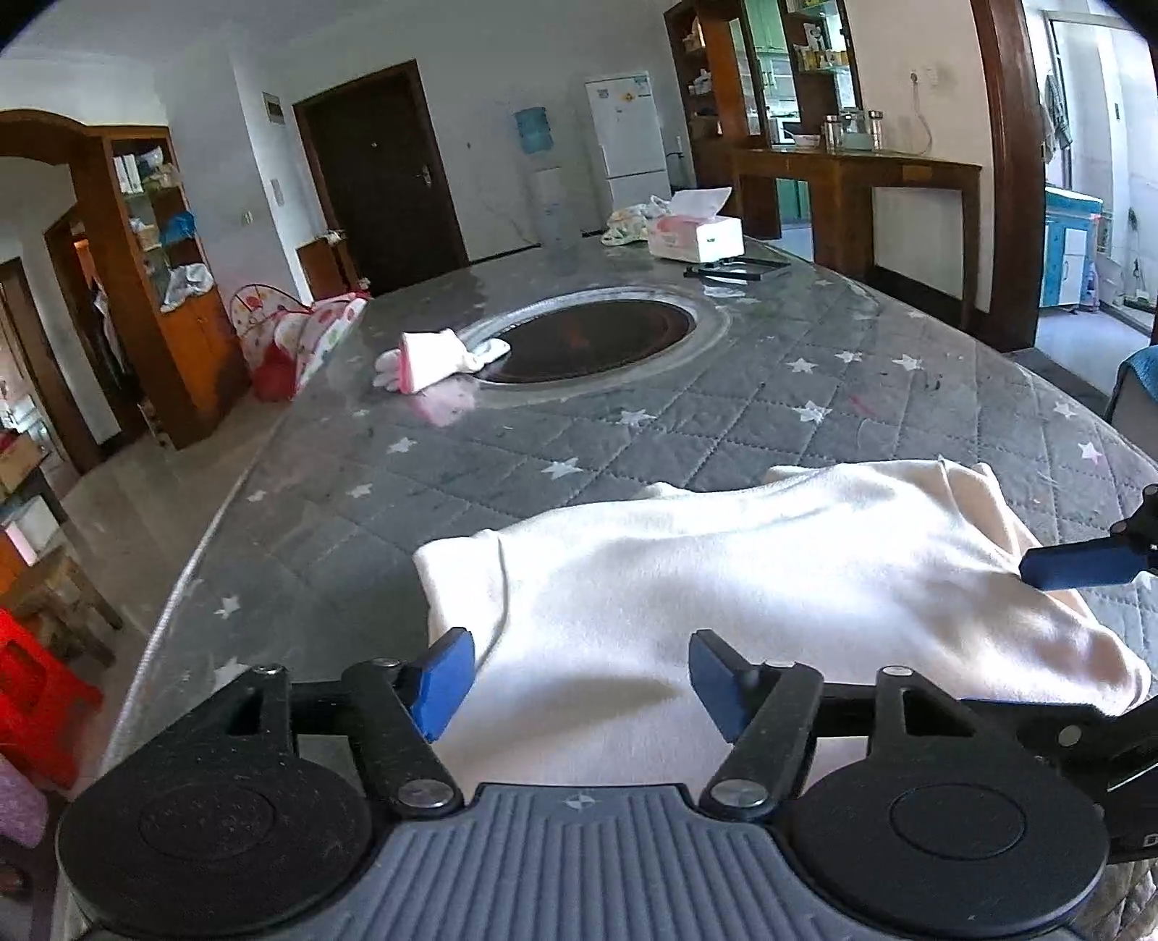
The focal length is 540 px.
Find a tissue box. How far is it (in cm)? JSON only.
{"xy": [697, 237], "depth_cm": 63.5}
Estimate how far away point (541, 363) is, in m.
0.487
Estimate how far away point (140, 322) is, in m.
2.184
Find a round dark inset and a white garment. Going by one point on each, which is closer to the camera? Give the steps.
Round dark inset: at (577, 341), depth ~ 51.7 cm
White garment: at (850, 570), depth ~ 19.0 cm
Depths: 19.0 < 51.7
Answer: white garment
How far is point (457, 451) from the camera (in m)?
0.375
